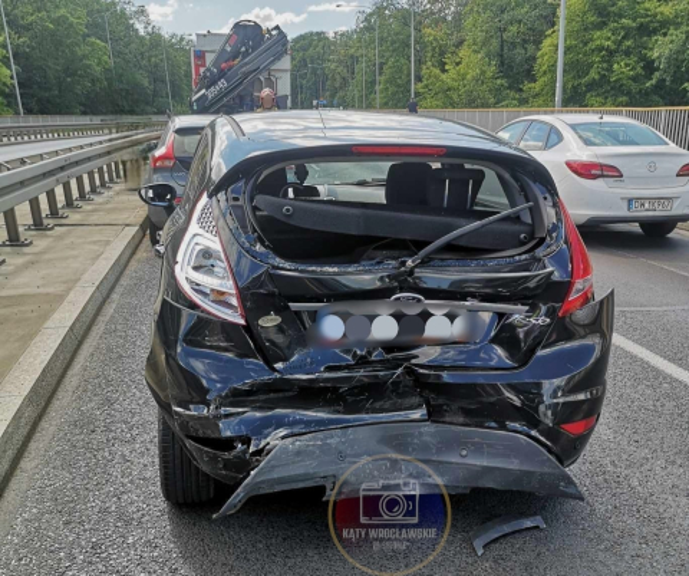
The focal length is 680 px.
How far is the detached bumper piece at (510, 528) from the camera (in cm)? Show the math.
Edge pixels: (472, 545), (540, 515)
Physical span: about 28.9 cm
Apparent span = sqrt((540 - 472)^2 + (545 - 515)^2) = 74 px
Distance = focal length * physical span / apparent span = 680 * 28.9 / 74 = 265.6 cm
